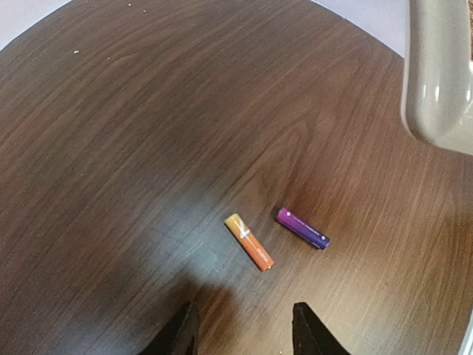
Is the Euclidean distance from the gripper fingertips to the purple battery at (284, 217) greater than 20 centimetres? Return a boolean.
=> false
Can you tell me whether moving the gripper 4 centimetres forward would leave its fingertips short of the orange battery at (233, 222)? Return a boolean.
=> true
